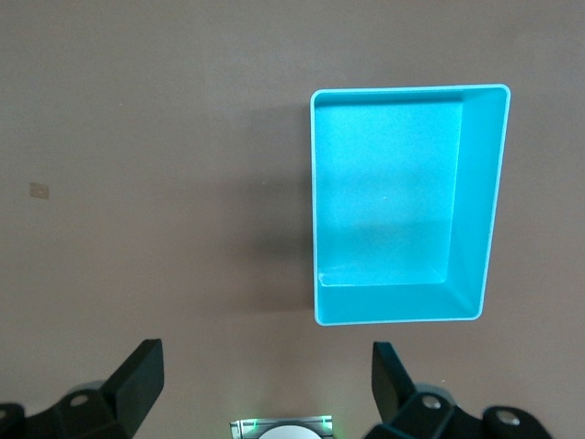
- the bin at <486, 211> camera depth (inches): 18.7
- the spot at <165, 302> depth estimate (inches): 24.1
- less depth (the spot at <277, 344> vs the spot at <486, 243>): spot at <486, 243>
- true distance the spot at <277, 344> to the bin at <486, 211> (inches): 15.9
